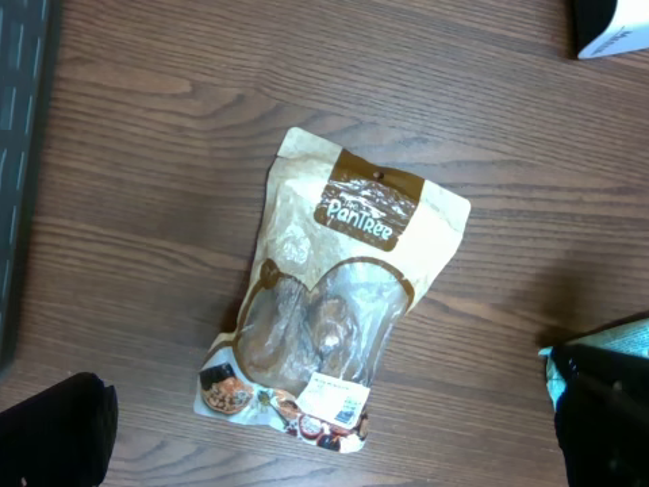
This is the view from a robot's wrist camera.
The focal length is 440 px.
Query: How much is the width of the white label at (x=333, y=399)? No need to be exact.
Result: 5 cm
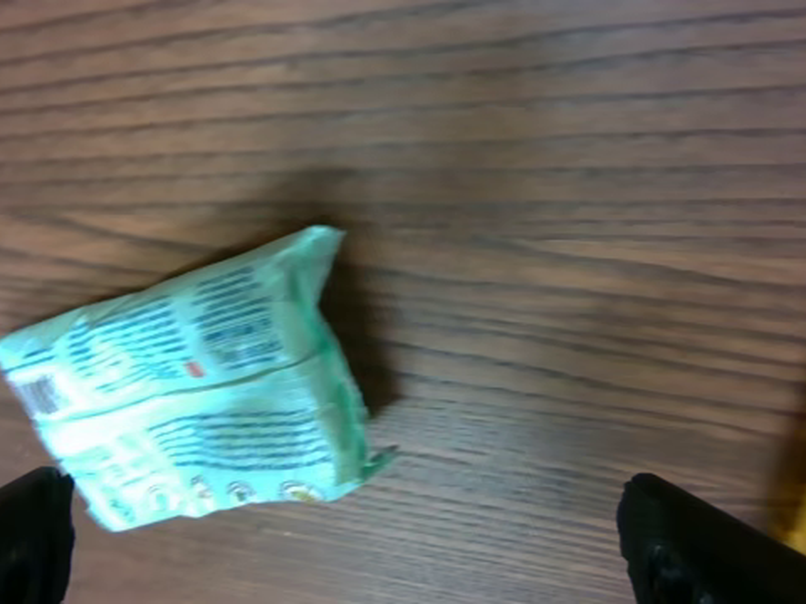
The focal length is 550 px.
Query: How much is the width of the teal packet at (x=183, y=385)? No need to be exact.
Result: 7 cm
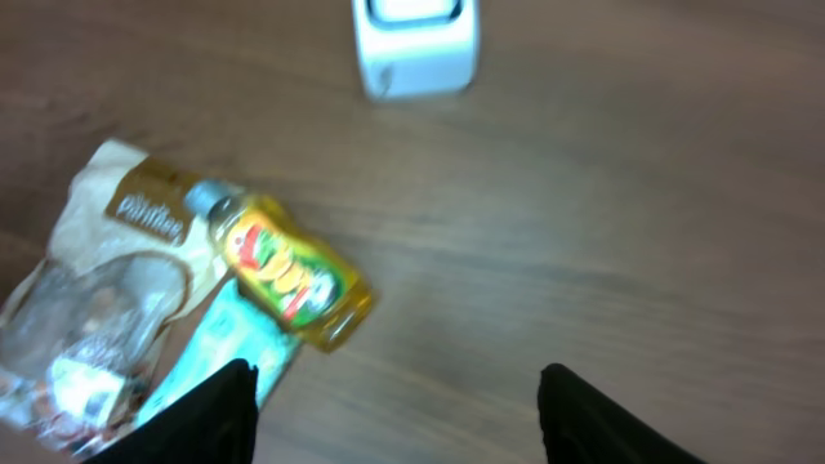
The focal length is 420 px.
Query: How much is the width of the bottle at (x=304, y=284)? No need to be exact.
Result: 6 cm
